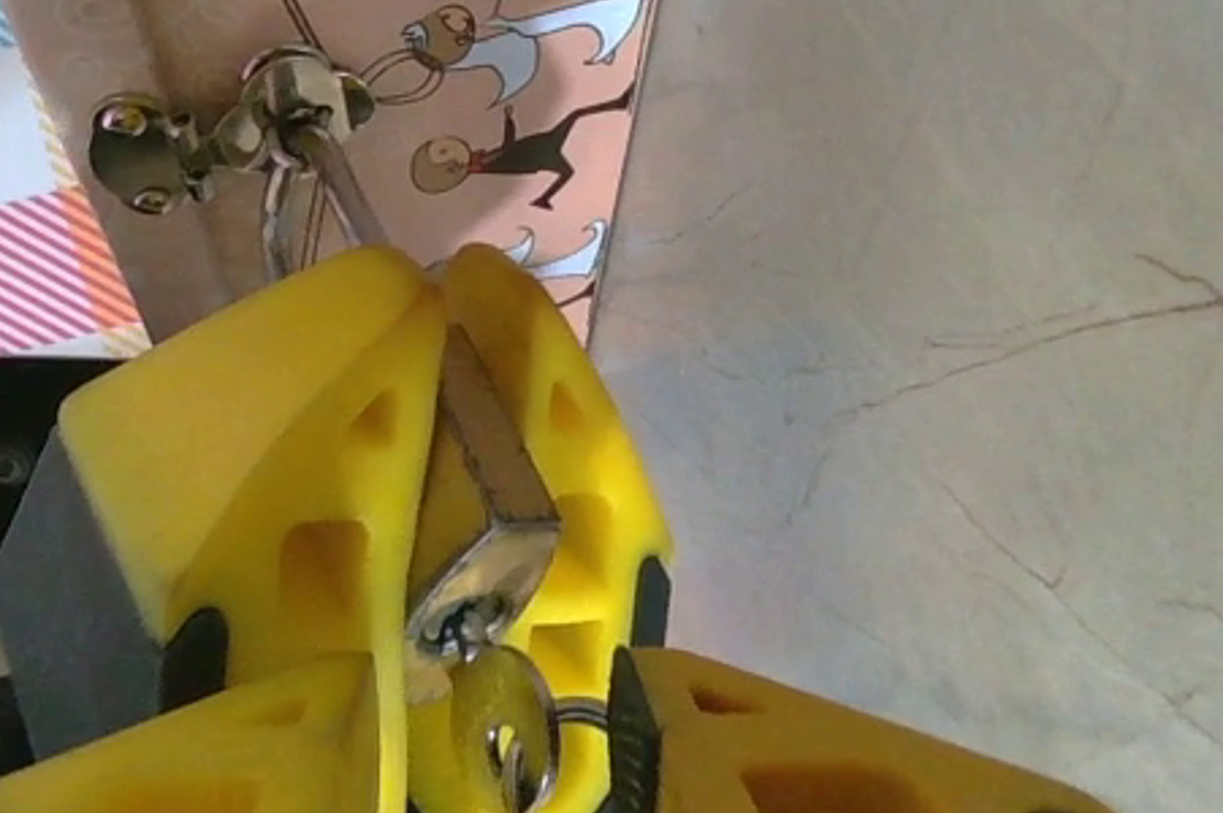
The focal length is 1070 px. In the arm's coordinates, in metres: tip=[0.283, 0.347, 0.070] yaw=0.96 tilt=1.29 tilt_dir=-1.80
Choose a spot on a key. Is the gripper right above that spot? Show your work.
Key: at (513, 697)
Spot straight below the gripper: (1051, 531)
Error right in the image ≈ -0.004 m
Error up in the image ≈ -0.010 m
Image right, in the arm's axes = (cos(yaw), sin(yaw)) = (cos(0.96), sin(0.96)) = (0.574, 0.819)
Image up, in the arm's axes = (-sin(yaw), cos(yaw)) = (-0.819, 0.574)
Move = error right × image right + error up × image up = -0.004 × (0.574, 0.819) + (-0.010) × (-0.819, 0.574) = (0.006, -0.009) m
Target = tip + move = (0.283, 0.347) + (0.006, -0.009) = (0.289, 0.338) m
Distance to move = √(0.006² + (-0.009)²) = 0.011 m
Lined up (within 0.02 m)? 0.011 < 0.02, so yes
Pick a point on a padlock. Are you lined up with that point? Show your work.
Padlock: at (497, 467)
Spot straight below the gripper: (1051, 531)
Error right in the image ≈ -0.017 m
Error up in the image ≈ 0.010 m
Image right, in the arm's axes = (cos(yaw), sin(yaw)) = (cos(0.96), sin(0.96)) = (0.574, 0.819)
Image up, in the arm's axes = (-sin(yaw), cos(yaw)) = (-0.819, 0.574)
Move = error right × image right + error up × image up = -0.017 × (0.574, 0.819) + 0.010 × (-0.819, 0.574) = (-0.018, -0.008) m
Target = tip + move = (0.283, 0.347) + (-0.018, -0.008) = (0.265, 0.339) m
Distance to move = √((-0.018)² + (-0.008)²) = 0.01970 m
Lined up (within 0.02 m)? 0.01970 < 0.02, so yes
